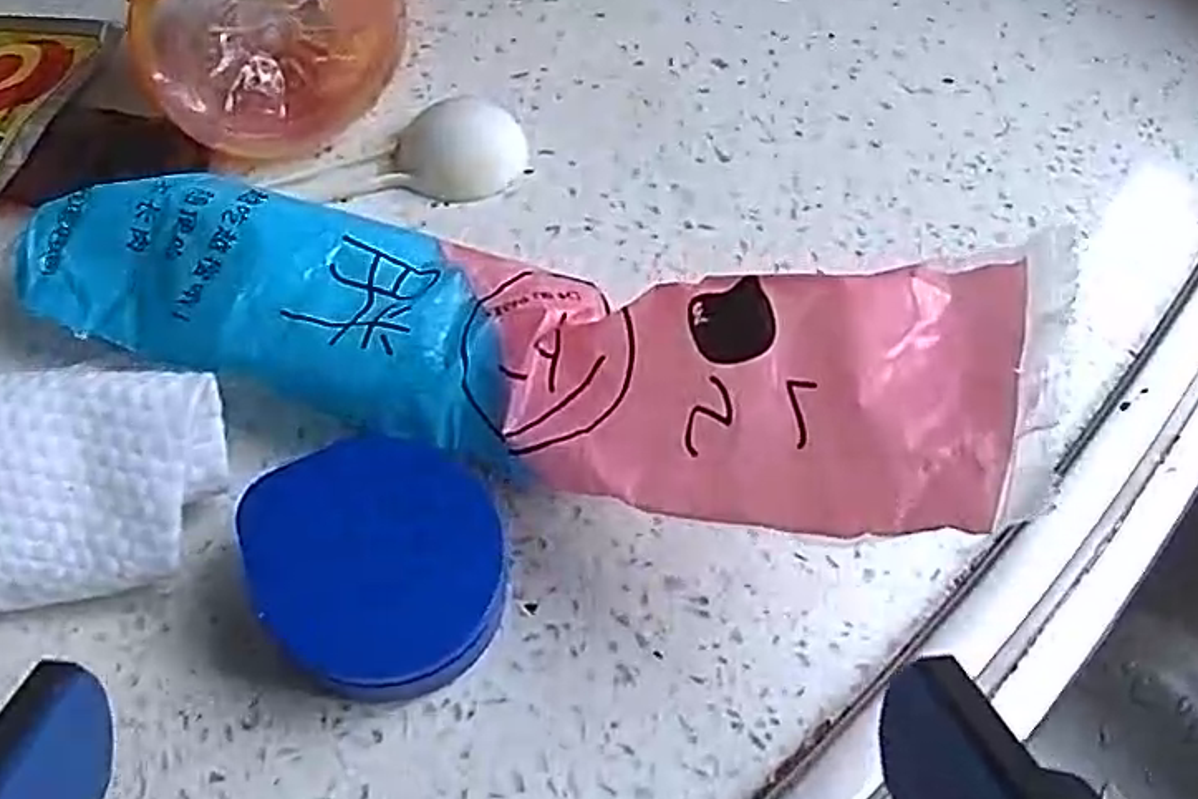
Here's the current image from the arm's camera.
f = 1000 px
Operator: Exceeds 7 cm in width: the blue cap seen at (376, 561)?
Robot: nope
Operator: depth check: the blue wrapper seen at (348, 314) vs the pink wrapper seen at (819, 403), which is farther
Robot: the blue wrapper
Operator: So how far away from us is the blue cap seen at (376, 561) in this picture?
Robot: 16.3 cm
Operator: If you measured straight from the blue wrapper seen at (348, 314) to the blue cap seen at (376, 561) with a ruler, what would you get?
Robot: 4.9 cm
